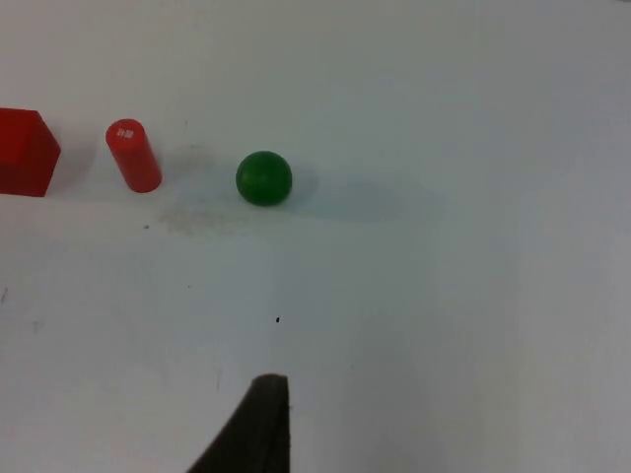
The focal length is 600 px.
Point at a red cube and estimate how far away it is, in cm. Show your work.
Pixel: (30, 148)
Opposite edges: (30, 110), (30, 195)
Apparent size = 195 - 110 = 85 px
Real size ~ 6.6 cm
Depth = focal length * real size / apparent size = 600 * 6.6 / 85 = 46.6 cm
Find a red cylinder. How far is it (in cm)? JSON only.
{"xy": [125, 137], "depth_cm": 44.1}
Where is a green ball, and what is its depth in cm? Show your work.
Pixel: (263, 174)
Opposite edges: (236, 178), (291, 178)
Apparent size = 291 - 236 = 55 px
Real size ~ 4.3 cm
Depth = focal length * real size / apparent size = 600 * 4.3 / 55 = 46.9 cm
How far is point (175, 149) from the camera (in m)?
0.511
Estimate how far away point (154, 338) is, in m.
0.432
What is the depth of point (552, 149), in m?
0.516
